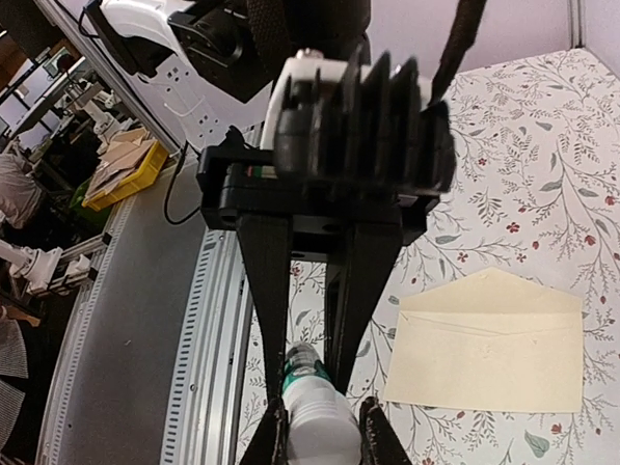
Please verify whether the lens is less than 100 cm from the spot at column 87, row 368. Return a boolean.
true
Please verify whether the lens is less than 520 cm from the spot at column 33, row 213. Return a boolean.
true
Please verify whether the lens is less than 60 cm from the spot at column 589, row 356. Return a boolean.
true
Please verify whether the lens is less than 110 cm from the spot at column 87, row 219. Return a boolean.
false
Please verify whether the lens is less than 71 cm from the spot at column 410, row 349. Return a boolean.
true
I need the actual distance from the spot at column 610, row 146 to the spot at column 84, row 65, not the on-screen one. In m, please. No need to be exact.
Around 1.18 m, point to point.
